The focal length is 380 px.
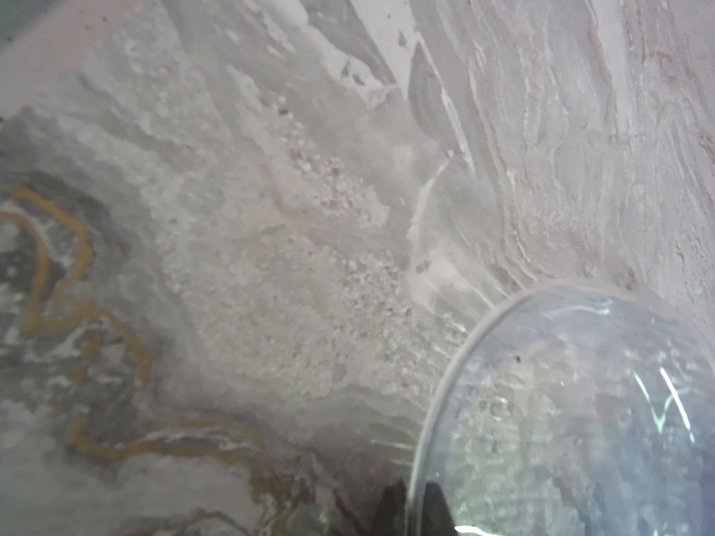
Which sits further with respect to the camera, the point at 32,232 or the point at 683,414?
the point at 683,414

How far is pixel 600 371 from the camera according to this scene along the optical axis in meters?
0.14

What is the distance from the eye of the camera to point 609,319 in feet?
0.46

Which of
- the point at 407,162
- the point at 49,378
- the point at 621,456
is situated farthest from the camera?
the point at 621,456

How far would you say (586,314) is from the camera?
13.5 cm

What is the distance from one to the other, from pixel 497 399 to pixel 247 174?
92 millimetres

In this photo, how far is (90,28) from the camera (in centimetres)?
8.5

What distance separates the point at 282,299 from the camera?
0.09 m

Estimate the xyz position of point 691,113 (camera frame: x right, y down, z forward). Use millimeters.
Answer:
(177, -77, 183)

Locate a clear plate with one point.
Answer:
(576, 452)

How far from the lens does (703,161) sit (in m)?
0.18

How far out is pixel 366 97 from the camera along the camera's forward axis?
0.11m

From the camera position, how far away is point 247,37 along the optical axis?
0.10 m

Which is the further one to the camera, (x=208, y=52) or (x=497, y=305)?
(x=497, y=305)

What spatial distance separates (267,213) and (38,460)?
0.191 feet

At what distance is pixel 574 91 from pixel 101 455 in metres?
0.18

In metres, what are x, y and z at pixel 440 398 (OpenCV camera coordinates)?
(0.024, 0.035, 0.106)

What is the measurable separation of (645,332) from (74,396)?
0.620 feet
